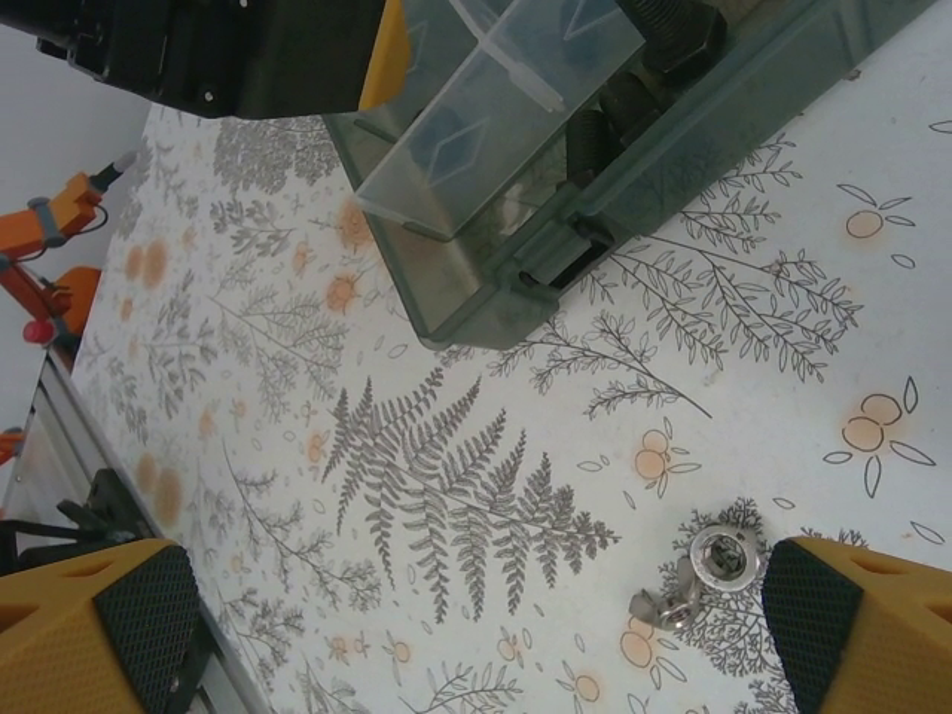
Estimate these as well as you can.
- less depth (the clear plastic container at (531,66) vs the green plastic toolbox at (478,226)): the clear plastic container
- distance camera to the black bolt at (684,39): 18.3 cm
